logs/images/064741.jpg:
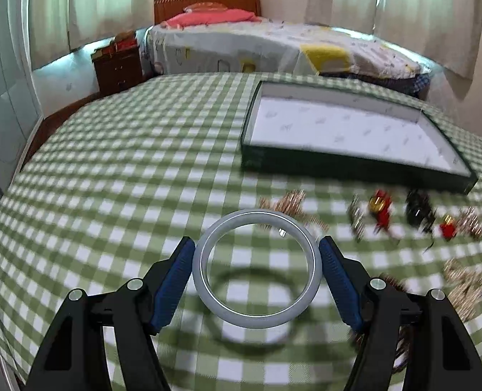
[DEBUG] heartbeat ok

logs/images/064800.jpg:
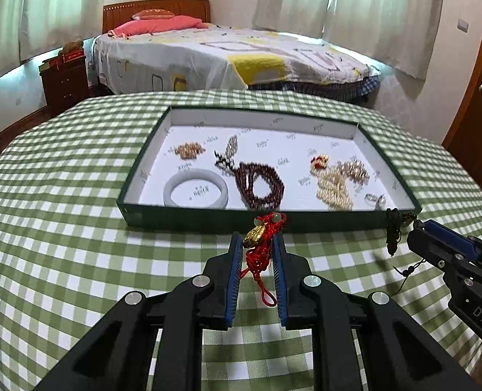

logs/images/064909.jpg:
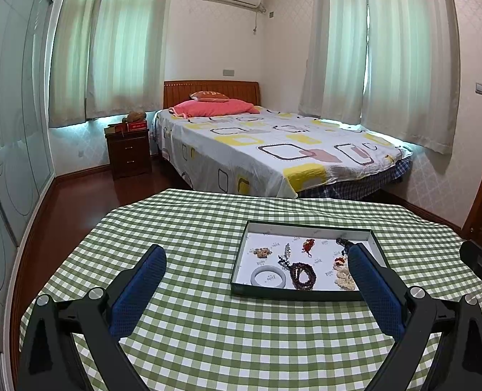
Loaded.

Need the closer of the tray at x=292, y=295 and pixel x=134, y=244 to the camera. Going with the tray at x=292, y=295.
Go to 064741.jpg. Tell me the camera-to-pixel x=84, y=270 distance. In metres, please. 0.148 m.
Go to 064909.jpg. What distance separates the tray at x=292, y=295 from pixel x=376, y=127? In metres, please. Somewhere around 1.779 m.
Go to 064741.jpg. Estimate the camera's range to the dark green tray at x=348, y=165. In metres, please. Approximately 0.198 m.
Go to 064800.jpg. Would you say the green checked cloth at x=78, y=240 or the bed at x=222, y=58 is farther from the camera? Farther: the bed
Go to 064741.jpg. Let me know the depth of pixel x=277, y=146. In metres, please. I'd estimate 0.198 m.
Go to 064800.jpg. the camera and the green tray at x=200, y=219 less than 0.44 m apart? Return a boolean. True
